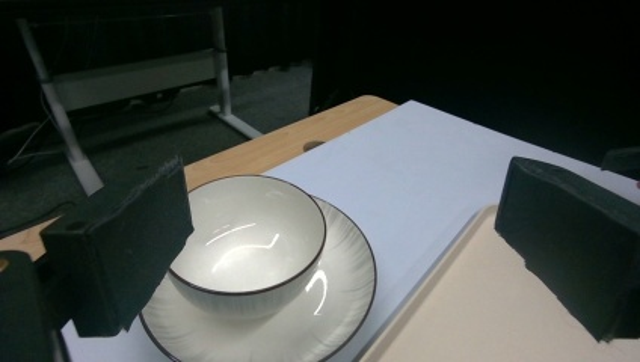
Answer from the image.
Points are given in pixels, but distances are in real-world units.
A straight line from the point at (311, 320) to the point at (273, 82) would be 2.289 m long.
In camera coordinates, the point at (551, 325) has a depth of 0.268 m.
In camera coordinates, the point at (218, 55) has a depth of 1.583 m.
Judging by eye, the point at (311, 320) is 0.249 m from the camera.
The range from the camera to the point at (70, 328) is 0.234 m.
The point at (218, 55) lies at a distance from the point at (551, 325) of about 1.653 m.
For the point at (273, 82) versus the point at (212, 178), the deeper object is the point at (273, 82).
The point at (326, 74) lies at roughly 1.377 m from the camera.
